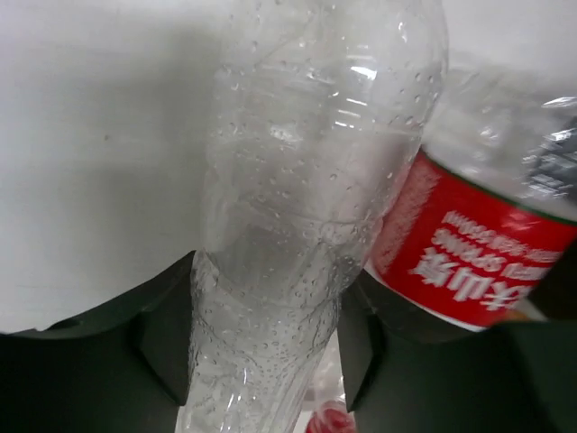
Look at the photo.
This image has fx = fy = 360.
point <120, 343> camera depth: 3 inches
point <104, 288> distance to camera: 6 inches
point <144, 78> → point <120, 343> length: 3 inches
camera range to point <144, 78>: 5 inches
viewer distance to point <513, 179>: 5 inches
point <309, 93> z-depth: 5 inches
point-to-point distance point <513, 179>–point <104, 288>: 7 inches
